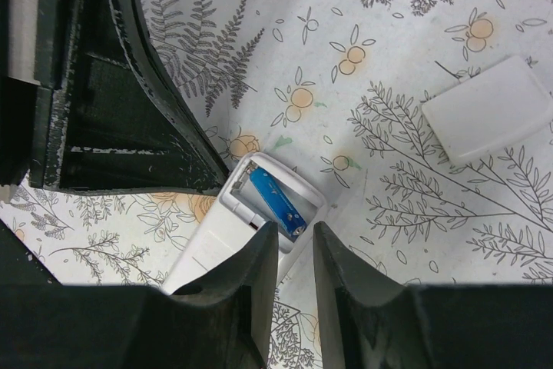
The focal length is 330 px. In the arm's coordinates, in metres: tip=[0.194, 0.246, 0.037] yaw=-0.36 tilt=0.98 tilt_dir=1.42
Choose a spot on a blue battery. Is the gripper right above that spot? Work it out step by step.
Blue battery: at (289, 218)
Where the gripper would land: (305, 227)
Gap right in the image ≈ -0.008 m
Gap up in the image ≈ 0.004 m
Image right, in the arm's axes = (cos(yaw), sin(yaw)) = (cos(-0.36), sin(-0.36)) = (0.936, -0.352)
Image up, in the arm's axes = (-sin(yaw), cos(yaw)) = (0.352, 0.936)
Move = gap right · image right + gap up · image up = -0.008 · (0.936, -0.352) + 0.004 · (0.352, 0.936) = (-0.006, 0.007) m
Goal = tip + move = (0.194, 0.246) + (-0.006, 0.007) = (0.188, 0.253) m
Distance to move = √((-0.006)² + 0.007²) = 0.009 m
Lined up (within 0.02 m)? 0.009 < 0.02, so yes
